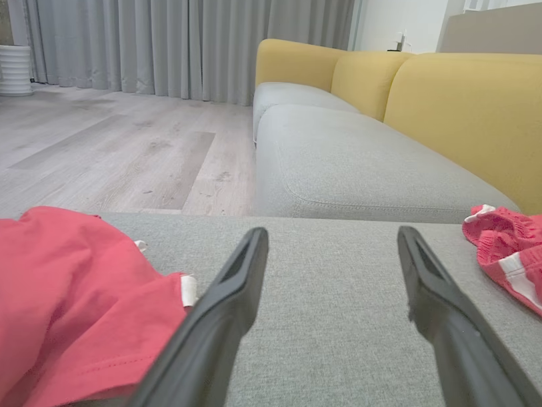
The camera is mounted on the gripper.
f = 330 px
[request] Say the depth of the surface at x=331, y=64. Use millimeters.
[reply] 2588 millimeters
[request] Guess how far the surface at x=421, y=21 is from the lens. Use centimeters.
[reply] 183.1 centimeters
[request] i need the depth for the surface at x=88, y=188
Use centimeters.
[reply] 135.0 centimeters
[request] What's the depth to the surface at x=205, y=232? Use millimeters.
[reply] 370 millimeters
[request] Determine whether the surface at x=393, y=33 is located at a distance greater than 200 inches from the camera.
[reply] nope
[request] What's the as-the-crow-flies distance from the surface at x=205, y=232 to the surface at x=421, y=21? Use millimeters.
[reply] 2079 millimeters
